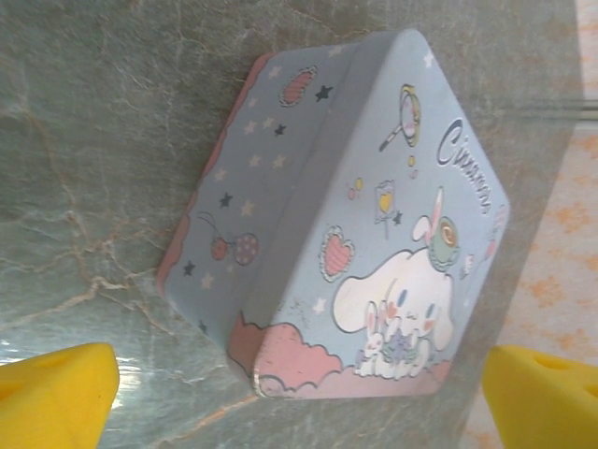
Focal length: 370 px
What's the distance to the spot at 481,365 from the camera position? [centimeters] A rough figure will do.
Around 58 cm.
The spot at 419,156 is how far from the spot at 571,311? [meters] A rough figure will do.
It comes to 0.66 m.
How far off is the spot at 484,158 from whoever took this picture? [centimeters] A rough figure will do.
Around 18 cm.
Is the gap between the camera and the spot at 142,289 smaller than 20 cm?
yep
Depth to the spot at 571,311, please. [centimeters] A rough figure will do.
That's 61 cm.
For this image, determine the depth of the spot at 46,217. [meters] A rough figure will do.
0.12 m or so.
